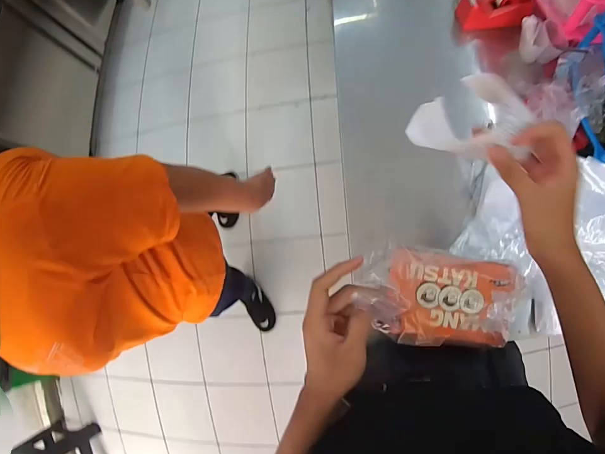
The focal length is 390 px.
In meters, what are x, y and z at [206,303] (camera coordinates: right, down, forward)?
(-0.212, 0.165, 0.816)

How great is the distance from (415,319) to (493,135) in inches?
9.56

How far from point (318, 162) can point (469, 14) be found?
3.353 ft

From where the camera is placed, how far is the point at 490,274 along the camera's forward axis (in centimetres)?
47.3

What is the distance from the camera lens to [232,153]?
1711 millimetres

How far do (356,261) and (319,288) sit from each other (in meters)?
0.044

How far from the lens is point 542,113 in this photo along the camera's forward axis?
58.8cm

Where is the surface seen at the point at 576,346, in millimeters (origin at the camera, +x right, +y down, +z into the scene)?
(288, 136, 325)

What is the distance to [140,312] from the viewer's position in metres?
0.607

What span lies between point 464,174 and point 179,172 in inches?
19.08

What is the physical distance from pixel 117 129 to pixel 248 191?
149.5cm

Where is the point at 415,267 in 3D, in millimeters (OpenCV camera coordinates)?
(147, 54, 490)

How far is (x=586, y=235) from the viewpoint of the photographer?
57.1cm

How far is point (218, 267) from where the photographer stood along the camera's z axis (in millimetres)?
848

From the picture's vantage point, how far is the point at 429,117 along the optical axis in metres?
0.425

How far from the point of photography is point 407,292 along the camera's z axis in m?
0.487

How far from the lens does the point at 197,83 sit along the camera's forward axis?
1792 mm
